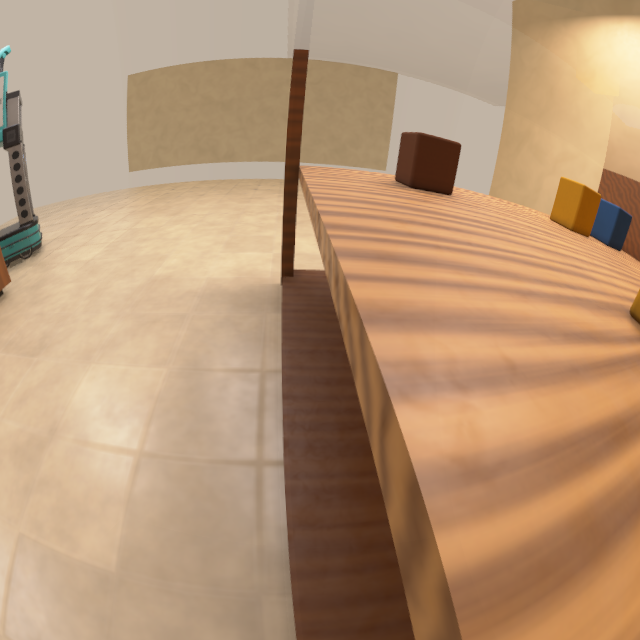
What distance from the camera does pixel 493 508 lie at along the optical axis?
74 millimetres

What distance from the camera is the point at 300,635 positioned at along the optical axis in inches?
9.58

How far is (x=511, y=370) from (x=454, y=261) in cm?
15.4

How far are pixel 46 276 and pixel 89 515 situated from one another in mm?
1602

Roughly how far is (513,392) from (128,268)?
66.14 inches

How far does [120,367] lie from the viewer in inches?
30.03

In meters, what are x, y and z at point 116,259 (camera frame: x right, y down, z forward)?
(-1.214, -0.361, 1.410)

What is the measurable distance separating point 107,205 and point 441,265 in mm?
3916

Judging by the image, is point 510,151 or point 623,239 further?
point 510,151

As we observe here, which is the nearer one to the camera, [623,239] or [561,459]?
[561,459]

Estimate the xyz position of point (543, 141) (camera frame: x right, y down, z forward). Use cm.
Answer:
(211.8, -169.2, 179.5)

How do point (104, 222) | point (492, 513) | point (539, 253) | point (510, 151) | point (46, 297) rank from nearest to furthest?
1. point (492, 513)
2. point (539, 253)
3. point (46, 297)
4. point (104, 222)
5. point (510, 151)

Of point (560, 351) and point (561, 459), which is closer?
point (561, 459)

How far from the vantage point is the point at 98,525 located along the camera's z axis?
37.7 cm

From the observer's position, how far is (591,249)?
0.572 metres

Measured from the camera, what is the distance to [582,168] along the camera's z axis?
1.449 m

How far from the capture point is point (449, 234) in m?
0.345

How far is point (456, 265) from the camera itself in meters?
0.252

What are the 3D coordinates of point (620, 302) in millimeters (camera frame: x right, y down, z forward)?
(437, -25, 259)

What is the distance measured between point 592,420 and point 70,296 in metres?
1.690

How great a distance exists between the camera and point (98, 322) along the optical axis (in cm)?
92.8

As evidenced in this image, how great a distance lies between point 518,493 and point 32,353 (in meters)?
1.355

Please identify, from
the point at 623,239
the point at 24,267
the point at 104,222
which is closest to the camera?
the point at 623,239
